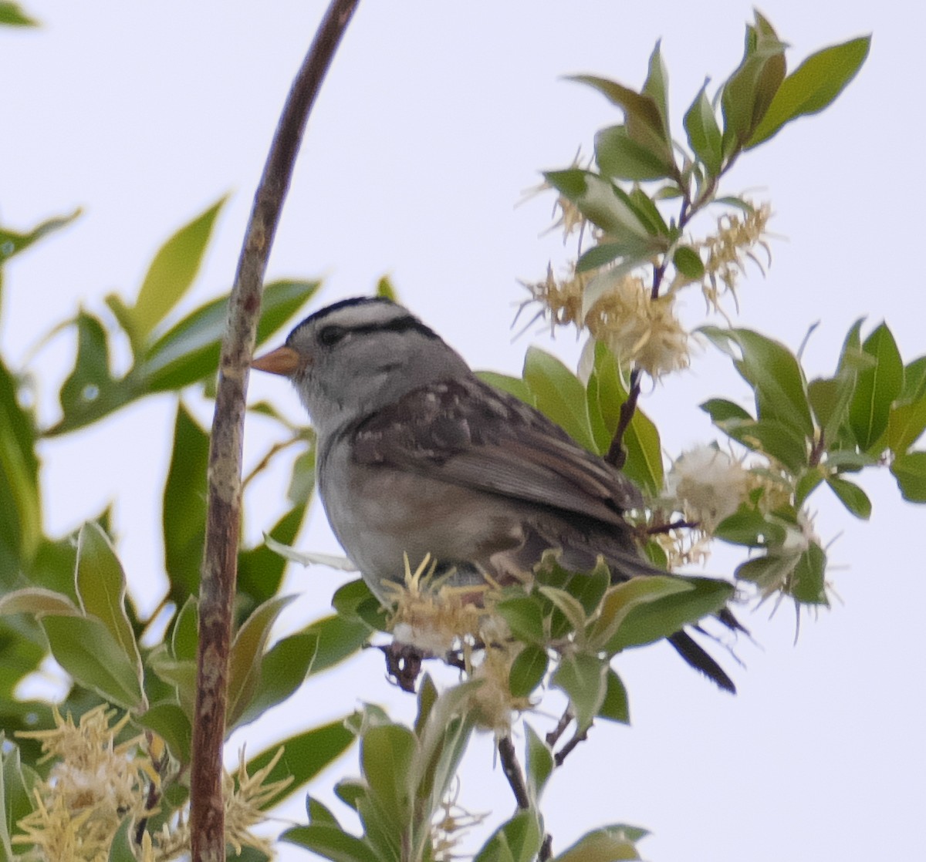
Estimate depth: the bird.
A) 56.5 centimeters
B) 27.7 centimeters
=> A) 56.5 centimeters
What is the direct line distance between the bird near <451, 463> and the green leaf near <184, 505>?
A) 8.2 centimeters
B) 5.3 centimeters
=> A) 8.2 centimeters
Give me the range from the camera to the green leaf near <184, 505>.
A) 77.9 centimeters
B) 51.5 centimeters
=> B) 51.5 centimeters
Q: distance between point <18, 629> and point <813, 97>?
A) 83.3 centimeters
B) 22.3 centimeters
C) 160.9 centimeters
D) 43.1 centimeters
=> B) 22.3 centimeters
